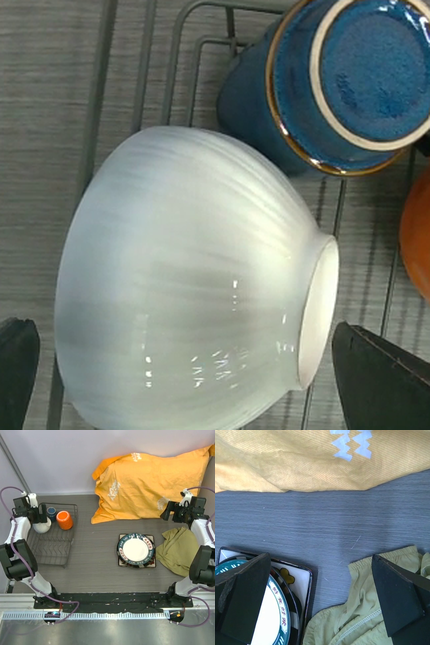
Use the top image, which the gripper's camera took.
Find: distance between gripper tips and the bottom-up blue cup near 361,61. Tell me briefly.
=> About 0.100 m.
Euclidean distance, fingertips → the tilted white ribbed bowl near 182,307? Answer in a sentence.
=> It's 0.008 m.
